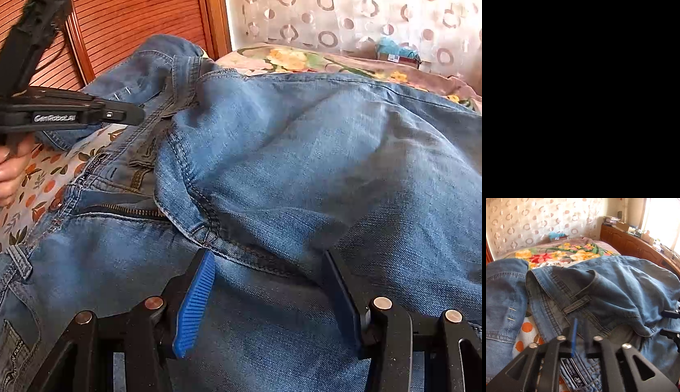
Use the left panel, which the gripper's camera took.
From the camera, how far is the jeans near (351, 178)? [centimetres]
16.6 cm from the camera.
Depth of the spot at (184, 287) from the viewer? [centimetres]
About 8.9 cm.
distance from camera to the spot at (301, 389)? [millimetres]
Approximately 93 mm.
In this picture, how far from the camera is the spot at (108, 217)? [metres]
Looks like 0.191 m.
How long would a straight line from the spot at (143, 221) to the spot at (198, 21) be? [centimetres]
Just about 124.5 cm.
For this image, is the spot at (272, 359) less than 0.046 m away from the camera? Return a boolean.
false
